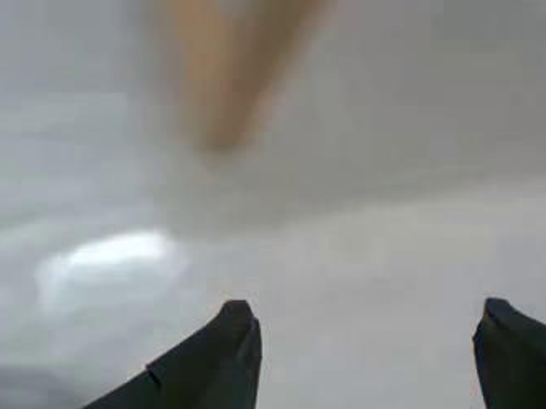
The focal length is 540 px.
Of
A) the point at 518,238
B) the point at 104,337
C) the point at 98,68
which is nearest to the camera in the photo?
the point at 104,337

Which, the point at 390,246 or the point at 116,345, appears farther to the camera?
the point at 390,246

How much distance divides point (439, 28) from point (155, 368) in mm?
257

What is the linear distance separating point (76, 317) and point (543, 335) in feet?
0.52

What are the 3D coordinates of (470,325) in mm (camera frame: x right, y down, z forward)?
(91, 56, 236)

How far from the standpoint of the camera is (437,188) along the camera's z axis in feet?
0.83

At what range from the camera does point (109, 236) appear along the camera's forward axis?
0.663ft

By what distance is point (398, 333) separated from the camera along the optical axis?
224 mm

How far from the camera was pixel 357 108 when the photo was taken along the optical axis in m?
0.25

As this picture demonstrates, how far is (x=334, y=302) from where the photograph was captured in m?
0.22

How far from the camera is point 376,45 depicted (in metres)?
0.27

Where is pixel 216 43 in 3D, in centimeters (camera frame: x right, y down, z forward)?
(-2.3, -6.9, 23.6)

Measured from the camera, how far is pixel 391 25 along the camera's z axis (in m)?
0.27

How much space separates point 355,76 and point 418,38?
0.05 m

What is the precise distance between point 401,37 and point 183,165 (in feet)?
0.44

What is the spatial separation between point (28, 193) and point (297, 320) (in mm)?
111

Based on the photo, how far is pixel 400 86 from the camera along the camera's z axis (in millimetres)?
262

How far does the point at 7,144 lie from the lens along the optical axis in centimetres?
20.2

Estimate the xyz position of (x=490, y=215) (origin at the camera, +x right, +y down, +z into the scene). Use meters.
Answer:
(0.108, 0.005, 0.257)

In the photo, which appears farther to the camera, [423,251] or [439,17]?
[439,17]

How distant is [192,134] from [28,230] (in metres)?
0.07

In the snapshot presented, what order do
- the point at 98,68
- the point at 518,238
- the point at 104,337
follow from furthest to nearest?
the point at 518,238
the point at 98,68
the point at 104,337

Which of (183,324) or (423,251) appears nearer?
(183,324)
